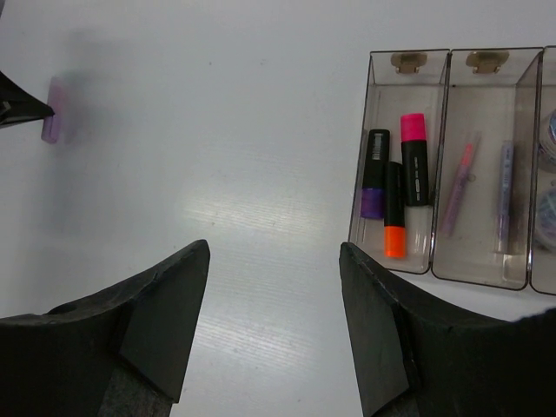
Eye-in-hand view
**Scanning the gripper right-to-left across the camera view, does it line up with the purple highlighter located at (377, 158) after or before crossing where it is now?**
before

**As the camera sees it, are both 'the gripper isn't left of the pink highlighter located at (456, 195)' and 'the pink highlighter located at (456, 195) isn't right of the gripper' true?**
no

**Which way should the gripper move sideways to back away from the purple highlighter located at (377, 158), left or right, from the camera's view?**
left

